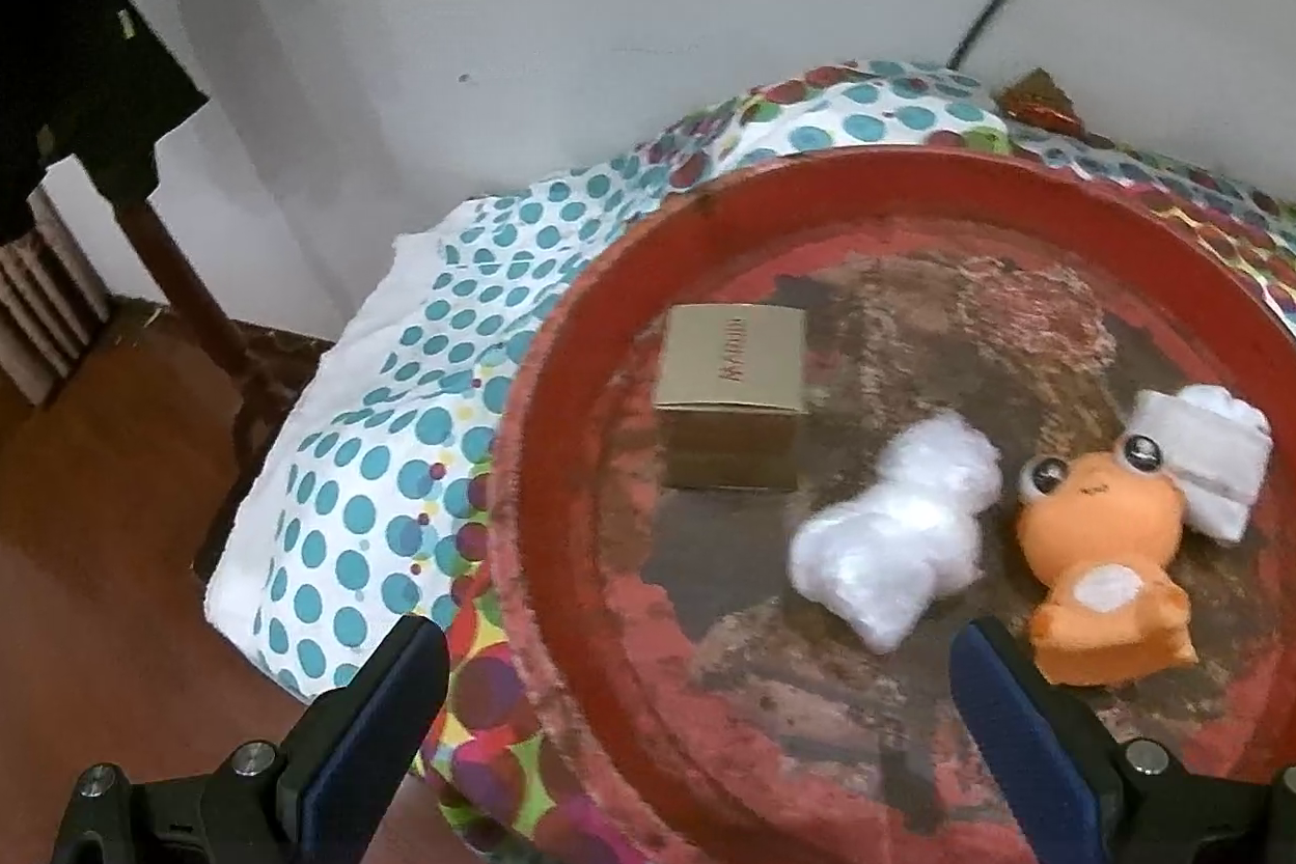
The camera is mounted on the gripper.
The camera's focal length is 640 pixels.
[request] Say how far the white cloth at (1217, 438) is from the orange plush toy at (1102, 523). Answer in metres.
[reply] Taking depth into account, the white cloth at (1217, 438) and the orange plush toy at (1102, 523) are 0.063 metres apart.
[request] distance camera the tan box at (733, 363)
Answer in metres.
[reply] The range from the camera to the tan box at (733, 363) is 0.190 metres.
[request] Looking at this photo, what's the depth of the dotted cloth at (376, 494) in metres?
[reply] The estimated depth of the dotted cloth at (376, 494) from the camera is 0.355 metres.
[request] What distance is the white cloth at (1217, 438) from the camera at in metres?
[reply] The distance between the lens and the white cloth at (1217, 438) is 0.158 metres.
